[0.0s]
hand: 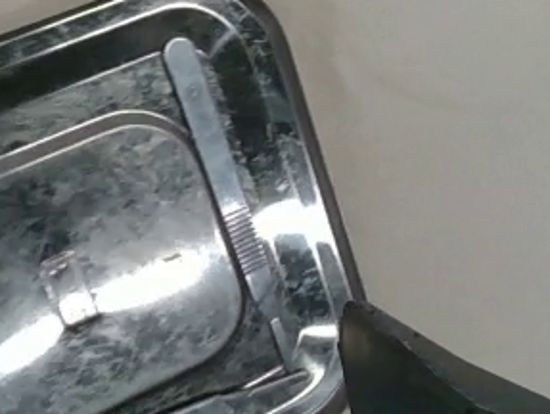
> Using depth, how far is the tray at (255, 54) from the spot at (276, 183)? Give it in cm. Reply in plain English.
I get 4.4 centimetres.
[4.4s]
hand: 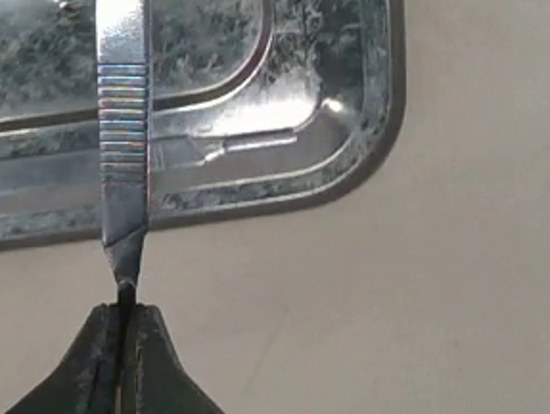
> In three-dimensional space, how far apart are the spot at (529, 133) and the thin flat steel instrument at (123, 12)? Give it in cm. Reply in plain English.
About 16.3 centimetres, straight-line.
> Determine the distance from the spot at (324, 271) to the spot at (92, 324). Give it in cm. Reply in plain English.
approx 13.5 centimetres
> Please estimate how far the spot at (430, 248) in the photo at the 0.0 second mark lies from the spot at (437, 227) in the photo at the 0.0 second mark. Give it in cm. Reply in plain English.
Close to 0.8 centimetres.
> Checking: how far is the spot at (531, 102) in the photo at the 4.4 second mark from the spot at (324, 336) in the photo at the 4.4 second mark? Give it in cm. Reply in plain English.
Somewhere around 10.1 centimetres.
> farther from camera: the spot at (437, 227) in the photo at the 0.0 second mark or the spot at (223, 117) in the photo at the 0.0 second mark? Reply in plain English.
My answer is the spot at (437, 227) in the photo at the 0.0 second mark.
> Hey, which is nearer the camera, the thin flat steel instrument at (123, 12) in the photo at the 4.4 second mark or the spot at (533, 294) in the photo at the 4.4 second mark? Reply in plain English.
Should be the thin flat steel instrument at (123, 12) in the photo at the 4.4 second mark.
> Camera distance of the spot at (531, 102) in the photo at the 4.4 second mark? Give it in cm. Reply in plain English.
The spot at (531, 102) in the photo at the 4.4 second mark sits about 25.0 centimetres away.
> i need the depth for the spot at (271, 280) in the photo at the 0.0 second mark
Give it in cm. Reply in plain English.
Estimated at 26.3 centimetres.
